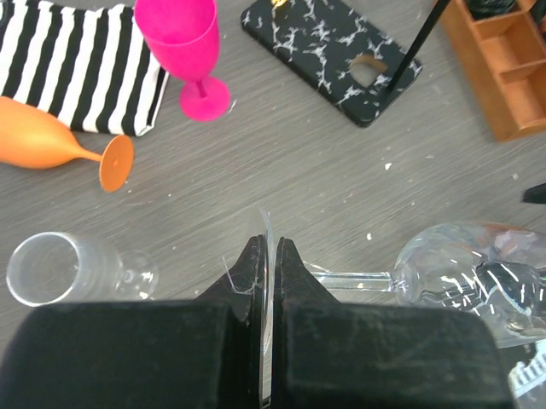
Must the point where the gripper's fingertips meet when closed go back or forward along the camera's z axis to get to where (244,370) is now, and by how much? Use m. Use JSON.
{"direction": "back", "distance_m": 0.090}

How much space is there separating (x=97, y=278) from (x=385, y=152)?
1.287 ft

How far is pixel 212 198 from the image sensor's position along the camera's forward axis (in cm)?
45.7

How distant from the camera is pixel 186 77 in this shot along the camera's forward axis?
386mm

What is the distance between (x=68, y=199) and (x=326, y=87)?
0.392m

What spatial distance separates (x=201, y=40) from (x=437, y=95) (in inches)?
14.28

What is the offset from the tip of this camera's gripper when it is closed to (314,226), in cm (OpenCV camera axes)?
(5.8, 1.0, 30.1)

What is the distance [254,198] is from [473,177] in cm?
31.3

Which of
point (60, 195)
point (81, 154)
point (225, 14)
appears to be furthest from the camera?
point (225, 14)

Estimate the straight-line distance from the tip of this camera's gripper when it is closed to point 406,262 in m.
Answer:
0.081

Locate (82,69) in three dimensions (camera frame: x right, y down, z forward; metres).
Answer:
(-0.283, -0.203, 0.491)

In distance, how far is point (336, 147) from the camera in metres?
0.478

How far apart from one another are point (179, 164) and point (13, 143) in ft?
0.645

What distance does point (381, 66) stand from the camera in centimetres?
49.5

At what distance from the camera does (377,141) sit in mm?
482

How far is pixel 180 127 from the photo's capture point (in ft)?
1.578

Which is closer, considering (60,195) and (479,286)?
(479,286)

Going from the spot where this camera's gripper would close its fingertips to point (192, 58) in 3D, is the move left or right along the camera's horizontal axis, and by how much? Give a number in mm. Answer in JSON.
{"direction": "left", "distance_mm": 83}

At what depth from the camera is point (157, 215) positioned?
0.449 metres

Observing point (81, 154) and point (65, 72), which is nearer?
point (81, 154)

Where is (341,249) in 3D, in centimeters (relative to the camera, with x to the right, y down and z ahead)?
(9.1, 5.7, 44.4)

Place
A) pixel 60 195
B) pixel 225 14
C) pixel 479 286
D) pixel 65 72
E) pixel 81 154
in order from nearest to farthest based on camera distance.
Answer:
pixel 479 286 → pixel 81 154 → pixel 60 195 → pixel 65 72 → pixel 225 14

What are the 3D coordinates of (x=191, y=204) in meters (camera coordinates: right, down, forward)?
(-0.110, -0.002, 0.454)

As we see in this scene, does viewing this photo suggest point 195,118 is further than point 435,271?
Yes

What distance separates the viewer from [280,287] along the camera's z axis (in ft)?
0.291

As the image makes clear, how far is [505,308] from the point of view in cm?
16.2

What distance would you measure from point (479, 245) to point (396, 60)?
0.403m
